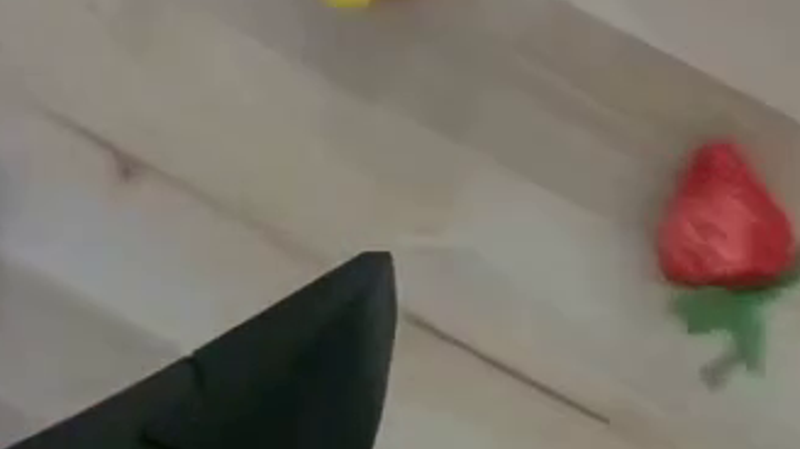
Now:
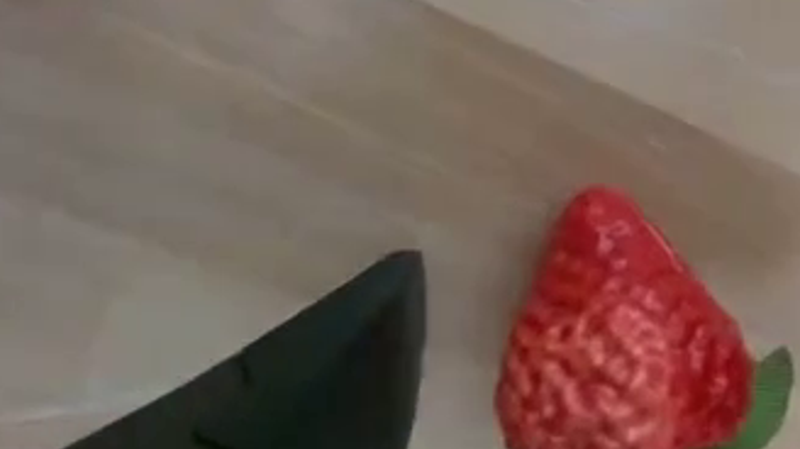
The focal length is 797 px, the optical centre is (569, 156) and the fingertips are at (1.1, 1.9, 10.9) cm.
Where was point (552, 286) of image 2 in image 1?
[700, 194]
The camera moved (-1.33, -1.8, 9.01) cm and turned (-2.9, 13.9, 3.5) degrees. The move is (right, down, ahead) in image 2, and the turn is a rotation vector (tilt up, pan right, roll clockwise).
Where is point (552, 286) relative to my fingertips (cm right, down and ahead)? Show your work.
In image 1: (700, 194)
Lens distortion: small
With the camera's turn undone = (700, 194) rotated by (2.9, -13.9, -3.5) degrees = (506, 151)
Parallax in y = 151 - 286 = -135 px
Pixels from centre = 151 - 156 = -5 px
Depth = (focal length × move down - pixels from centre × move ahead) / parallax = (797 × (-1.8) - (-5) × 9.01) / (-135) = (-1434.6 - (-45.05)) / (-135) = -1389.55 / (-135) = 10.3 cm
Right of the camera = (x - centre x) × depth / focal length = (552 - 569) × 10.3 / 797 = -0.2 cm
Down from the camera = (y - centre y) × depth / focal length = (286 - 156) × 10.3 / 797 = 1.7 cm
From the fingertips = (right, down, depth) - fingertips = (-0.2, 1.7, 10.3) - (1.1, 1.9, 10.9) = (-1.3, -0.2, -0.6) cm
Between the fingers? yes
